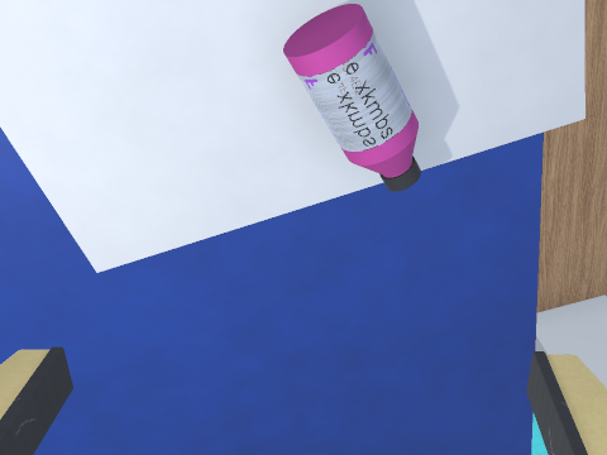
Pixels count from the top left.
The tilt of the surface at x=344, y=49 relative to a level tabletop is 12 deg.
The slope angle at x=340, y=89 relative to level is 15 deg.
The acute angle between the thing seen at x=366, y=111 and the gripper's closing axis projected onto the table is 63 deg.
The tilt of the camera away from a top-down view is 35 deg.
